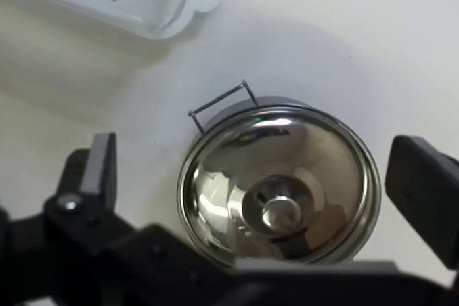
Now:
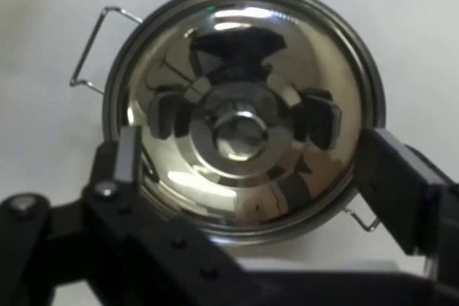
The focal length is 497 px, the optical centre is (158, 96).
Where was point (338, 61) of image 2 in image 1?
[352, 158]
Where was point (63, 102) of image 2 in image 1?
[137, 155]
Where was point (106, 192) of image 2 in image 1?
on the gripper
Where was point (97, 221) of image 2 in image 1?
on the gripper
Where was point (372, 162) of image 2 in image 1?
on the gripper
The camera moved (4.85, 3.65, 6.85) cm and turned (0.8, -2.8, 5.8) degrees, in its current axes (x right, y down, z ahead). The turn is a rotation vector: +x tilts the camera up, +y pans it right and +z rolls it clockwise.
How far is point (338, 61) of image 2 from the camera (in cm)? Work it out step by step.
Same point in image 1: (352, 158)
Lens distortion: small
Corrected for the turn = (352, 158) rotated by (-0.8, 2.8, -5.8) degrees = (387, 145)
Parallax in y = 145 - 61 = 84 px
Pixels from centre = 145 - 96 = 49 px
Depth = (focal length * move down - pixels from centre * move ahead) / parallax = (497 * 3.65 - 49 * 6.85) / 84 = (1814.05 - 335.65) / 84 = 1478.4 / 84 = 17.6 cm
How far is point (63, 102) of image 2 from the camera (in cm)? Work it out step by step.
Same point in image 1: (137, 155)
Lens distortion: small
Corrected for the turn = (137, 155) rotated by (-0.8, 2.8, -5.8) degrees = (168, 163)
Parallax in x = 168 - 63 = 105 px
Pixels from centre = 168 - 158 = 10 px
Depth = (focal length * move right - pixels from centre * move ahead) / parallax = (497 * 4.85 - 10 * 6.85) / 105 = (2410.45 - 68.5) / 105 = 2341.95 / 105 = 22.3 cm
